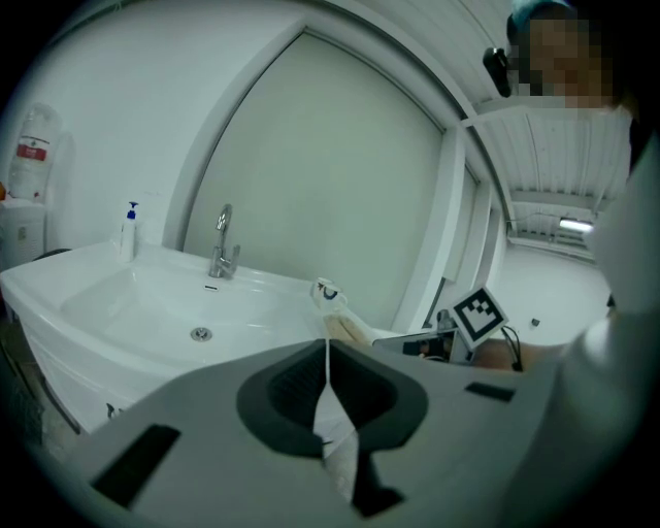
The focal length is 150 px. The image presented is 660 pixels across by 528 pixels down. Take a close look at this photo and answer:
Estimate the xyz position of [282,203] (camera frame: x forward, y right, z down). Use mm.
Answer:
(717, -234, -301)

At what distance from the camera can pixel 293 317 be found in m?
0.514

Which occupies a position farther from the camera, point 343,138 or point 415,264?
point 415,264

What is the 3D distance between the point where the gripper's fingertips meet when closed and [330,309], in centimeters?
48.1

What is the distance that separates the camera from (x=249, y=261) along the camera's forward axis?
2.329 ft

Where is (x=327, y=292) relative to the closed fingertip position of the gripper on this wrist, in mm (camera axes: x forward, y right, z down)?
(456, -17, 48)

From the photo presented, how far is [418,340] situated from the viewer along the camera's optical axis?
0.612 ft

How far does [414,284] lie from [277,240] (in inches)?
43.78

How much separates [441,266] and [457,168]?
91.7cm

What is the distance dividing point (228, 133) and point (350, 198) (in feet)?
2.379

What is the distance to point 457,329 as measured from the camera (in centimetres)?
15.4

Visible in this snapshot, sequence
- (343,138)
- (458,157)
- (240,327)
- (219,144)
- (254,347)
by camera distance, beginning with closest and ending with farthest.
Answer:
(254,347) → (240,327) → (219,144) → (343,138) → (458,157)

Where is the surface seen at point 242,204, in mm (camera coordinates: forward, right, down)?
(644, -404, -281)

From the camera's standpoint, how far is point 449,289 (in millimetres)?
1771

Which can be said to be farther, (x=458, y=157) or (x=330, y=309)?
(x=458, y=157)

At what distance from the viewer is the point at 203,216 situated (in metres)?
0.579

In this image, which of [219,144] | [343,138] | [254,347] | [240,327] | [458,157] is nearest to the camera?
[254,347]

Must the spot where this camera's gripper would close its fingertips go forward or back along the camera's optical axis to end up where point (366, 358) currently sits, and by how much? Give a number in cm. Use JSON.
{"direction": "back", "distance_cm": 3.4}

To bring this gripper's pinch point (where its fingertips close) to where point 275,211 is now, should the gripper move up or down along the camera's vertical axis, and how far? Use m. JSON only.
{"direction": "up", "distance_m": 0.312}

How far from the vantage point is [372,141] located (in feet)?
2.736

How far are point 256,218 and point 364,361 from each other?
0.763 m

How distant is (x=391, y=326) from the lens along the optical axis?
4.203 feet

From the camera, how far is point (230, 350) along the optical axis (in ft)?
1.239

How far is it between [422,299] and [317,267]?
0.902 meters

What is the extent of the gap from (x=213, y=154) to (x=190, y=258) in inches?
19.37

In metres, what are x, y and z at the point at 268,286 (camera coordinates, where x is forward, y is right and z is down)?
(0.609, -0.250, 0.087)
